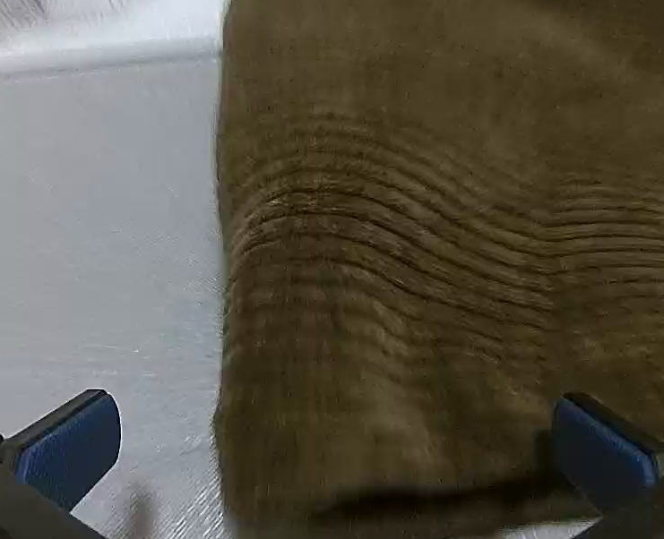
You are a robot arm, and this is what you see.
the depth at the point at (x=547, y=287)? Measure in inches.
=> 7.7 in
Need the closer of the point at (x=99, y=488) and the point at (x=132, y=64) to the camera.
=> The point at (x=99, y=488)
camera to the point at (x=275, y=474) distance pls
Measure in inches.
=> 5.5 in
